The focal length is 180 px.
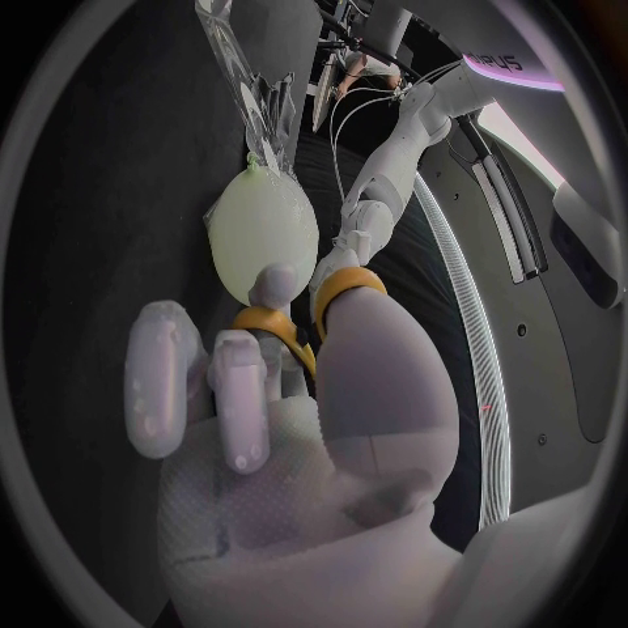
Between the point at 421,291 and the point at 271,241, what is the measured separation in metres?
1.372

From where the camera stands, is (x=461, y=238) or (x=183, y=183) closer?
(x=183, y=183)

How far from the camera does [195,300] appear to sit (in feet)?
0.737

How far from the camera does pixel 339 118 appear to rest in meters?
1.761

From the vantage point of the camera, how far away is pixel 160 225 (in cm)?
12.7

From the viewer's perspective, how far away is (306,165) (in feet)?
4.847

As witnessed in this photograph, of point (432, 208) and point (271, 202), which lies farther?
point (432, 208)

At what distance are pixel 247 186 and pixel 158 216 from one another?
96 mm

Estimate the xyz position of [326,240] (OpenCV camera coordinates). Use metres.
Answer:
(0.114, -0.375, 1.092)

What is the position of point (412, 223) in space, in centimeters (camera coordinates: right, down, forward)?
(111.8, -77.3, 160.8)

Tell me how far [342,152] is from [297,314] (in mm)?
2009

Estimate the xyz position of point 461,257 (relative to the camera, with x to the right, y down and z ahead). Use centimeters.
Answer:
(148.0, -43.5, 130.0)

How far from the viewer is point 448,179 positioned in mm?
1470

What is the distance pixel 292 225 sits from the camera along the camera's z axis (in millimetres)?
190

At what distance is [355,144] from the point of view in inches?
78.64

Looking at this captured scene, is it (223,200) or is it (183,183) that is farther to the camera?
(223,200)

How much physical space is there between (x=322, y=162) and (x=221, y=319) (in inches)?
70.58

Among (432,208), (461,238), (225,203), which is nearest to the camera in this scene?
(225,203)

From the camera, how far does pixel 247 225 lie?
0.177 meters

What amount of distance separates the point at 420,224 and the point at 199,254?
2.159 meters

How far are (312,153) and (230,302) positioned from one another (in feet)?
6.151

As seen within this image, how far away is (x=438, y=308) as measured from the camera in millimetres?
1196

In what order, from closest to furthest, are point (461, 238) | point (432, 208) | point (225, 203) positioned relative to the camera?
point (225, 203), point (461, 238), point (432, 208)
